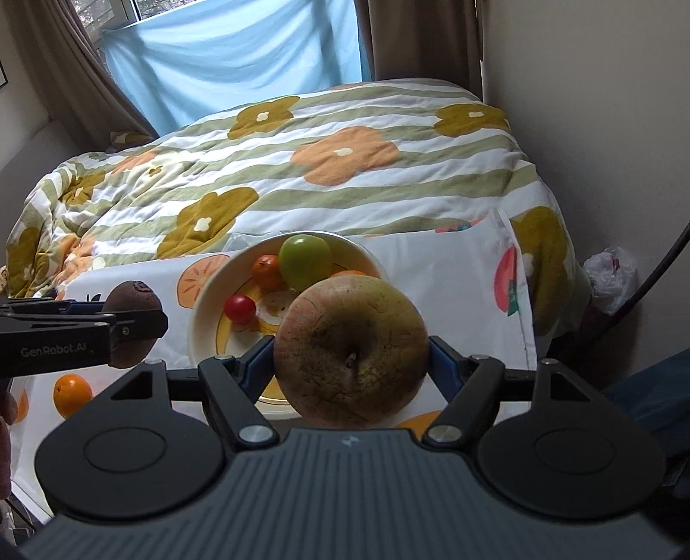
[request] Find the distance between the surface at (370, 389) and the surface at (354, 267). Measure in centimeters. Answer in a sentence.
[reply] The direct distance between the surface at (370, 389) and the surface at (354, 267) works out to 21.4 centimeters.
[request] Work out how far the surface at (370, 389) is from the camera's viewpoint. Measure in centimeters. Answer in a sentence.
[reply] Seen from the camera, the surface at (370, 389) lies at a depth of 10.9 centimeters.
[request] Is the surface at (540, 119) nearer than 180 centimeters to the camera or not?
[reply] Yes
